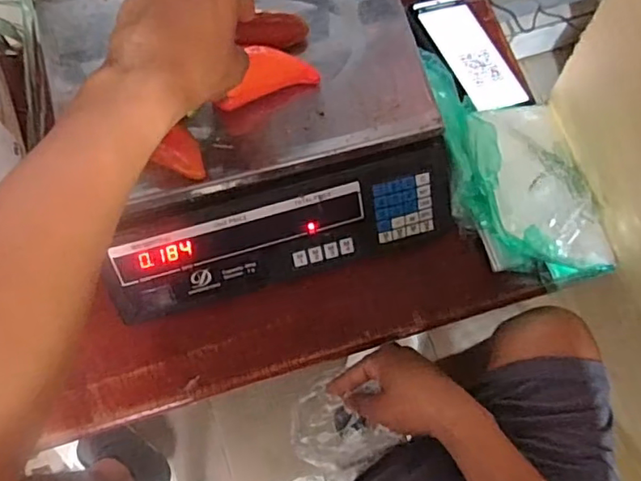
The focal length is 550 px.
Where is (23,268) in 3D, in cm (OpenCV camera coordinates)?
(-12.7, 1.2, 23.4)

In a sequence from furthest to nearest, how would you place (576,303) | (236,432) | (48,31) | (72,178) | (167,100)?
(236,432)
(576,303)
(48,31)
(167,100)
(72,178)

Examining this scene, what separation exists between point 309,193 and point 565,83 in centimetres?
29.0

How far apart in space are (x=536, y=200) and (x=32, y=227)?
18.47 inches

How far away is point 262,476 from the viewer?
93.1 centimetres

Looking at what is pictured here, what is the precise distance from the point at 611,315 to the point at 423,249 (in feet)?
0.835

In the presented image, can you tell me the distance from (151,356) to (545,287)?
0.415m

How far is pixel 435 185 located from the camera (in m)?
0.548

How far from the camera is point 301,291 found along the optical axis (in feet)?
1.843

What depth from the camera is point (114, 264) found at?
0.504 m

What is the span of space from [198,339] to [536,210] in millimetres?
362

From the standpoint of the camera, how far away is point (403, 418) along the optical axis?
0.486 m

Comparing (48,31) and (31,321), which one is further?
(48,31)

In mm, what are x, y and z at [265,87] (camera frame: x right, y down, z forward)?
(-49, -134, 486)

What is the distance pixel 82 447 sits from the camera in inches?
34.34

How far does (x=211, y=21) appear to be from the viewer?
0.342m

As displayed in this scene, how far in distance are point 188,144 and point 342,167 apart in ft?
0.459

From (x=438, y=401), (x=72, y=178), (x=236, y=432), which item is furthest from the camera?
(x=236, y=432)

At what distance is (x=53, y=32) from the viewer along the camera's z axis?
1.704 feet

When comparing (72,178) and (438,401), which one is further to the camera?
(438,401)

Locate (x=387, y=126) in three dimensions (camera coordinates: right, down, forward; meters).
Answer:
(0.060, -0.103, 0.507)

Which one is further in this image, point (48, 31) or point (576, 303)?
point (576, 303)

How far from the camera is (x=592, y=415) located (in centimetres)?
47.8
